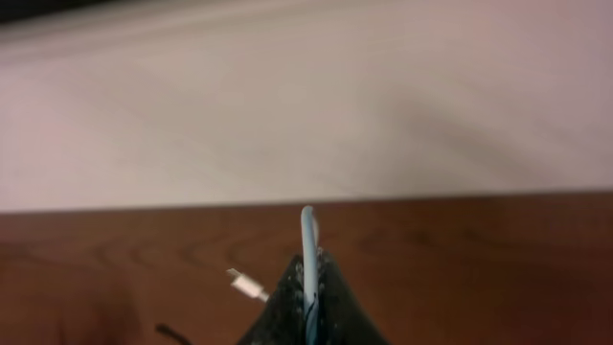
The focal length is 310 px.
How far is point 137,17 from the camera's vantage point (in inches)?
14.76

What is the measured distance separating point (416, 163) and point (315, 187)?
180 mm

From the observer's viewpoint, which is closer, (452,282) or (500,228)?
(452,282)

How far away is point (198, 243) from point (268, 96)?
32.3 cm

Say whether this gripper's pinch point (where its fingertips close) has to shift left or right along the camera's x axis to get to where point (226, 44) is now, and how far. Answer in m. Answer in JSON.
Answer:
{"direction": "left", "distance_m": 0.096}

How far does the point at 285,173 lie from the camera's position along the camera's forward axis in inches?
21.74

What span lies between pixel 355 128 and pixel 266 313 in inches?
16.43

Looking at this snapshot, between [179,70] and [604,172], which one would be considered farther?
[604,172]

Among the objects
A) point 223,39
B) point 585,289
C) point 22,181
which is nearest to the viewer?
point 223,39

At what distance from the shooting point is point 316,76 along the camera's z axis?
0.408 metres

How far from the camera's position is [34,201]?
2.315 feet

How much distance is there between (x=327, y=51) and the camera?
0.385m

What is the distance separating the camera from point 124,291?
55.6 centimetres

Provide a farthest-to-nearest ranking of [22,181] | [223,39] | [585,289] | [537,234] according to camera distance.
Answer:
[22,181] > [537,234] > [585,289] > [223,39]

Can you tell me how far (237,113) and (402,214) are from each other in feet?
1.069

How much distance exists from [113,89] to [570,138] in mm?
665

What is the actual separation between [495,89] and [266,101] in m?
0.304

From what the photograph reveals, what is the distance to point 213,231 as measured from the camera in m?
0.599

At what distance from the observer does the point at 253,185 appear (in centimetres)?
58.4

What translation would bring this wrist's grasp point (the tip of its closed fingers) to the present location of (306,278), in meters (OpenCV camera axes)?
(0.001, -0.007, -0.015)

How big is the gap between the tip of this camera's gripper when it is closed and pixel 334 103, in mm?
365

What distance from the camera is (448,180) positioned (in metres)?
0.525

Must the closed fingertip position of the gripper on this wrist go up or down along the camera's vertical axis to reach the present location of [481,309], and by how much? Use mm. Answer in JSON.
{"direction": "down", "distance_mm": 156}

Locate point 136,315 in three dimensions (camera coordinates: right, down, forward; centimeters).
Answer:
(-28.3, 24.5, 52.2)

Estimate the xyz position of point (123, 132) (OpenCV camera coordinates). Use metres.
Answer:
(-0.300, -0.064, 0.514)

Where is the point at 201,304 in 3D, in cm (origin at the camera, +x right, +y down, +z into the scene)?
(-16.9, 22.0, 51.2)

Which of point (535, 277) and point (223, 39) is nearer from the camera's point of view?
point (223, 39)
